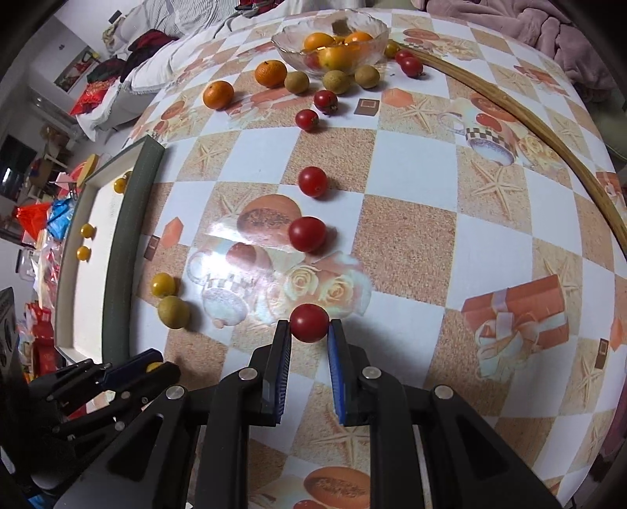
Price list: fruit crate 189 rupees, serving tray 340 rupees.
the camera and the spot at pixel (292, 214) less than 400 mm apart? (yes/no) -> Yes
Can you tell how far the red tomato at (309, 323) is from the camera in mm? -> I'd estimate 115 mm.
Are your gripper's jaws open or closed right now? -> Partly open
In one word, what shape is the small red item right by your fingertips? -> Round
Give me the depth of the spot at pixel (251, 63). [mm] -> Close to 253 mm.
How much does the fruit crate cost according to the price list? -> The fruit crate costs 189 rupees.
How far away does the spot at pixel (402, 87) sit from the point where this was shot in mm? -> 173 mm from the camera.
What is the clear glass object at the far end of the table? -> It is a glass bowl with some fruit in it.
